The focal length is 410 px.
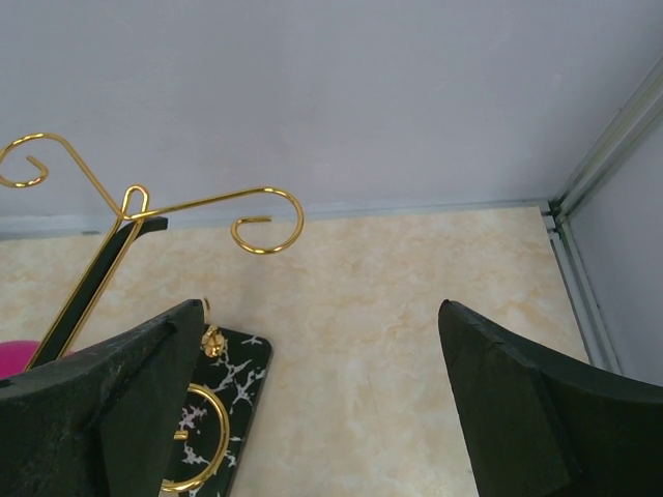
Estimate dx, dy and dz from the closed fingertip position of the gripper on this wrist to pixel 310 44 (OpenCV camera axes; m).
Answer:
(-0.017, -0.221, 0.240)

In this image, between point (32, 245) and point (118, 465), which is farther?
point (32, 245)

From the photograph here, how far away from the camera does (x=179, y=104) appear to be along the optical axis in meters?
0.448

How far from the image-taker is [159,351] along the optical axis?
0.109 meters

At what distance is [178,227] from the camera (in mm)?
617

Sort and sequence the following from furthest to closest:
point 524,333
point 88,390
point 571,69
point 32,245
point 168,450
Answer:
point 32,245, point 524,333, point 571,69, point 168,450, point 88,390

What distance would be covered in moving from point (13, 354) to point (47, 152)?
29.9 cm

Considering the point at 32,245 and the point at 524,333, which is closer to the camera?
the point at 524,333

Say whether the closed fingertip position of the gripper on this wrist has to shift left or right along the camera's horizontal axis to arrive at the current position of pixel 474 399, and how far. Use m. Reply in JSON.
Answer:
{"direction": "right", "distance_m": 0.044}

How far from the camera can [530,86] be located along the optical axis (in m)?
0.443

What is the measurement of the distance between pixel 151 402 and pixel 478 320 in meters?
0.093

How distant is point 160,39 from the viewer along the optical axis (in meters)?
0.379

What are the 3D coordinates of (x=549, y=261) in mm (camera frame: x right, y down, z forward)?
(307, 14, 567)

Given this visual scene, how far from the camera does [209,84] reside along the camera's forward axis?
427 mm

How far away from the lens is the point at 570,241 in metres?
0.609

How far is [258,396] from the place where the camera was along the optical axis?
0.485 metres

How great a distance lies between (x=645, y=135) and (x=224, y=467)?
617 millimetres

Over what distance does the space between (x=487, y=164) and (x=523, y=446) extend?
0.527 metres

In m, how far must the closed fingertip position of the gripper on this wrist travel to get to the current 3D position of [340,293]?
0.410

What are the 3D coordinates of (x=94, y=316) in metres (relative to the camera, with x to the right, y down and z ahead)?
(-0.327, 0.089, 0.556)

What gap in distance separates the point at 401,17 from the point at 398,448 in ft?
1.492

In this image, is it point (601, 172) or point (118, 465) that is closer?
point (118, 465)

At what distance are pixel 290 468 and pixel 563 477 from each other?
1.475 feet

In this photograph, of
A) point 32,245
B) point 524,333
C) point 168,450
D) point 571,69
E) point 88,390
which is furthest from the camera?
point 32,245

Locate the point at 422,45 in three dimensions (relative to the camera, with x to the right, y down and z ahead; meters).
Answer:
(0.089, -0.202, 0.394)

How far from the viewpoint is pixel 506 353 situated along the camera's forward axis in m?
0.095

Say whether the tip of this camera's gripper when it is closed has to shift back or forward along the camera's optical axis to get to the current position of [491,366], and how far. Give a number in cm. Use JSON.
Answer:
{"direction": "back", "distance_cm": 4.6}
